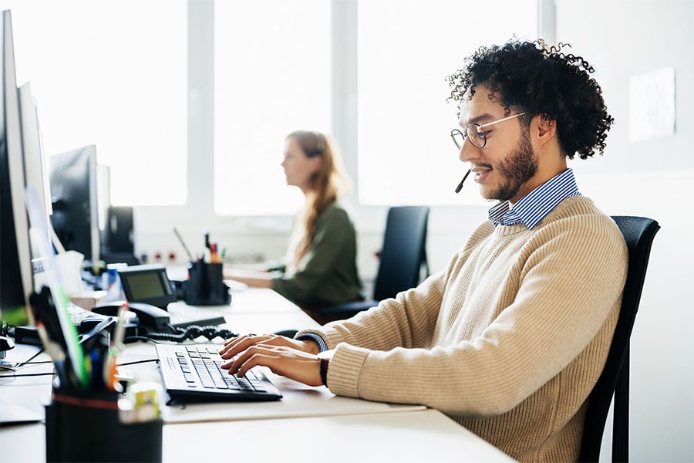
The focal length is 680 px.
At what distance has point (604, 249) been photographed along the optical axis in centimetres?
105

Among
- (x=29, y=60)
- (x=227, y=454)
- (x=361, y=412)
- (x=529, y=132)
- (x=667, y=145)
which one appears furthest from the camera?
(x=29, y=60)

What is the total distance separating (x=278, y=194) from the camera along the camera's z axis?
154 inches

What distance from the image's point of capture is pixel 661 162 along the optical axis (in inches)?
78.3

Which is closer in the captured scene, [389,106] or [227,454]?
[227,454]

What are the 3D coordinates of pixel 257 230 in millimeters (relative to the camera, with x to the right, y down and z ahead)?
(-496, -6, 3801)

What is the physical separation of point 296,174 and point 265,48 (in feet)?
3.65

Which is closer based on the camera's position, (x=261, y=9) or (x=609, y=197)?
(x=609, y=197)

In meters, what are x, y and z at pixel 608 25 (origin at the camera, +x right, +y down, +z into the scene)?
(0.92, -0.73, 2.42)

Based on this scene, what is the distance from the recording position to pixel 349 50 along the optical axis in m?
3.96

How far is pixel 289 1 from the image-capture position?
3.93 meters

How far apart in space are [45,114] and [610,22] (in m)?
2.82

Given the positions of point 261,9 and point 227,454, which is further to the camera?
point 261,9

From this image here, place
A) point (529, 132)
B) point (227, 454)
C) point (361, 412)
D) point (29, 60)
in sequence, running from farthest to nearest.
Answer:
1. point (29, 60)
2. point (529, 132)
3. point (361, 412)
4. point (227, 454)

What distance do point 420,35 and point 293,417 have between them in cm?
342

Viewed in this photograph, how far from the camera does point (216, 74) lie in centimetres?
388

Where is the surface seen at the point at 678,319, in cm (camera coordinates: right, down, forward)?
(88, 23, 180)

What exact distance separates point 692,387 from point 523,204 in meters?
0.91

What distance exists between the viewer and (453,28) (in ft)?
13.0

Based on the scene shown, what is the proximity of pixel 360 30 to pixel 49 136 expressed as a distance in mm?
1826

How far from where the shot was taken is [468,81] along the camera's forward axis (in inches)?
54.4

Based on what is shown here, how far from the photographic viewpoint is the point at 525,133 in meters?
1.30

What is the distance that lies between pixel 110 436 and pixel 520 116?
95 cm
